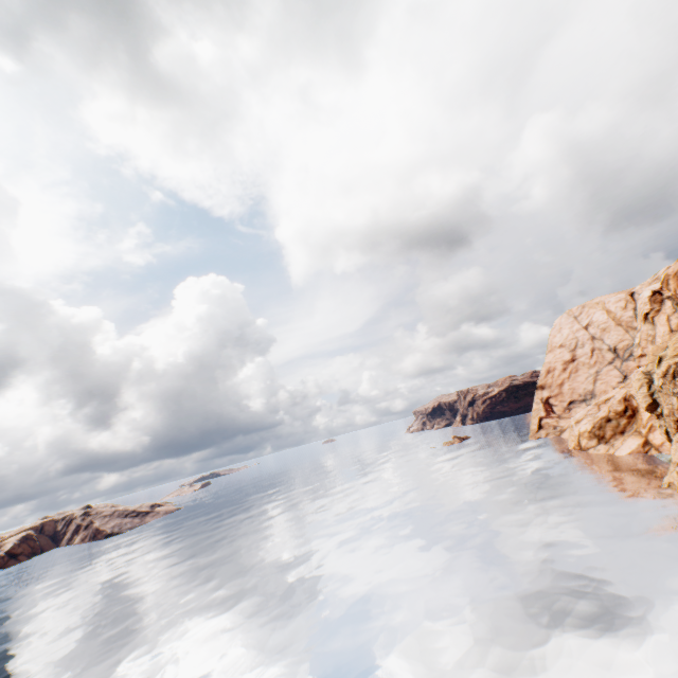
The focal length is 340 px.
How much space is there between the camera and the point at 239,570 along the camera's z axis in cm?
4462

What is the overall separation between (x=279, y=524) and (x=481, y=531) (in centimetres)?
4009

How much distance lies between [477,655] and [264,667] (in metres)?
14.6

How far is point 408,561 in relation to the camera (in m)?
33.9

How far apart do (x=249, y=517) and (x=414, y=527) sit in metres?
48.7

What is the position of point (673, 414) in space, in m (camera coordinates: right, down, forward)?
(36.14, 8.19, 36.66)

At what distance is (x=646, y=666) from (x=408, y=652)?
12.3m

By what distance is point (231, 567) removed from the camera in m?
46.8

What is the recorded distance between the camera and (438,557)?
3309 cm

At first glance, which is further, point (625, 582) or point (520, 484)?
point (520, 484)

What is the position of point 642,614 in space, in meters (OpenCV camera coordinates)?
(17.35, 15.77, 19.38)

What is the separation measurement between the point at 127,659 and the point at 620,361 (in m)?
92.9

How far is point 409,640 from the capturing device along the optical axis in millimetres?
22594

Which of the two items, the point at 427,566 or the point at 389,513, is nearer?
the point at 427,566

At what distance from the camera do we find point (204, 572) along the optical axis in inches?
1875

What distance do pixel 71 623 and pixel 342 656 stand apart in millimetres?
41038

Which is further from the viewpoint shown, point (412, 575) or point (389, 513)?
point (389, 513)

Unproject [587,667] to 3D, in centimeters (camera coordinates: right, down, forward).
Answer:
(1253, 1659, 1709)

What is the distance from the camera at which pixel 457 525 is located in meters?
39.8

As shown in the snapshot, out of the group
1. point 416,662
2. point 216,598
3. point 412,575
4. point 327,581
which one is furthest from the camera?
point 216,598

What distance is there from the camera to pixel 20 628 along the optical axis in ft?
148

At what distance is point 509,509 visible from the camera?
40.6m

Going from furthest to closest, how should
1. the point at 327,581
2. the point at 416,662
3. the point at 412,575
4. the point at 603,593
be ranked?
the point at 327,581 → the point at 412,575 → the point at 603,593 → the point at 416,662
